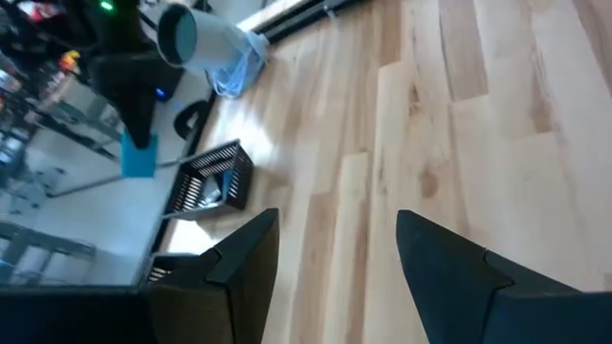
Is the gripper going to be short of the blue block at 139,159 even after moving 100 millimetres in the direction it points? Yes
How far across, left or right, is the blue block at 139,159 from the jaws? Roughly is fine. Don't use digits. Left by one hundred ninety-eight millimetres
